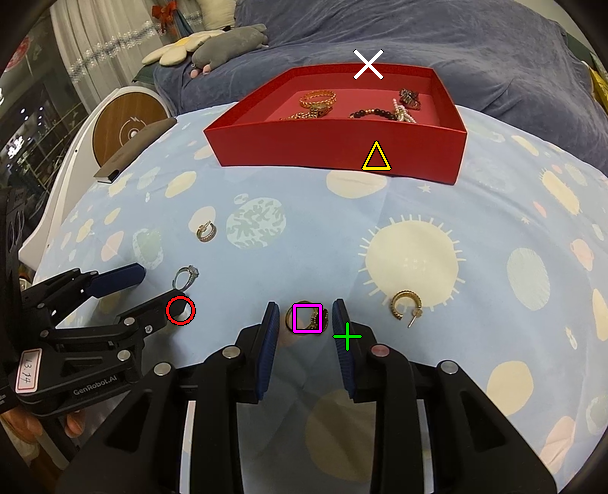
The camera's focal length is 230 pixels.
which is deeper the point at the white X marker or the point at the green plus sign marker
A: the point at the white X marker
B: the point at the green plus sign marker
A
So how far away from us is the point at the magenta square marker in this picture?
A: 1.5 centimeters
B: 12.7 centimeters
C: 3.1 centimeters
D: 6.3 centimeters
B
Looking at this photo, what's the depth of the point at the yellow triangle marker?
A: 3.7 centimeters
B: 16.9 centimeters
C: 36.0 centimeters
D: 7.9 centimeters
B
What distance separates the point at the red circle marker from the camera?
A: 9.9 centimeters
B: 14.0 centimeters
B
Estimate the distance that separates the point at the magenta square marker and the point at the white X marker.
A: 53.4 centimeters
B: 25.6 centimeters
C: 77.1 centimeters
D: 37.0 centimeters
D
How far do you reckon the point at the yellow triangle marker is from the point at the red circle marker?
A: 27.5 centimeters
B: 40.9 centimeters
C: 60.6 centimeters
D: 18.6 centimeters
D
